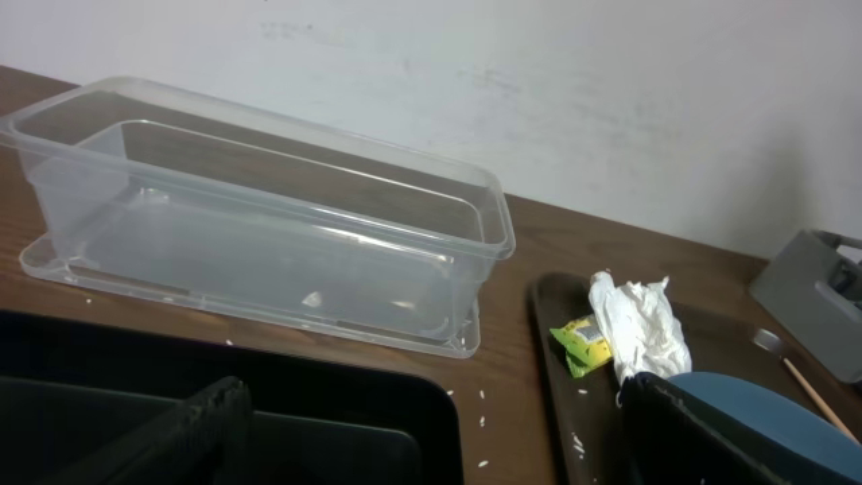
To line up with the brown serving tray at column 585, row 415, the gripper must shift right.
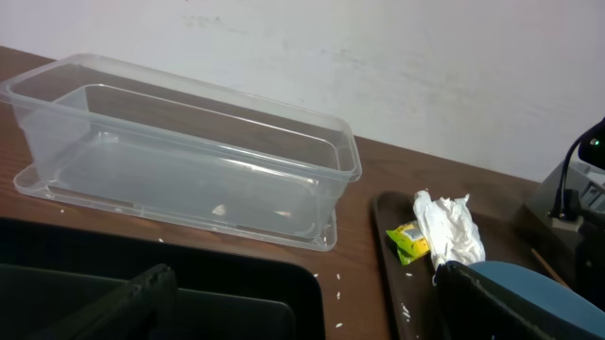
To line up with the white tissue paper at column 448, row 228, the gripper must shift right.
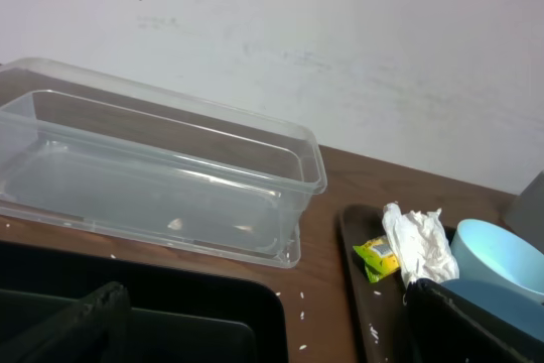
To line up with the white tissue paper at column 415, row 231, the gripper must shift right.
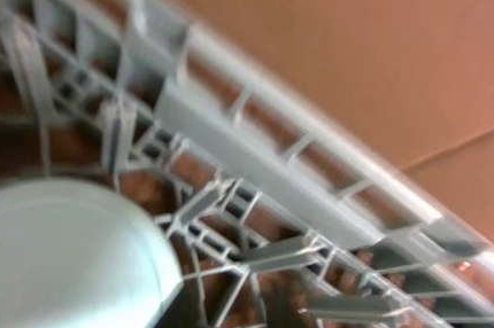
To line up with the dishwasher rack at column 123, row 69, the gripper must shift left.
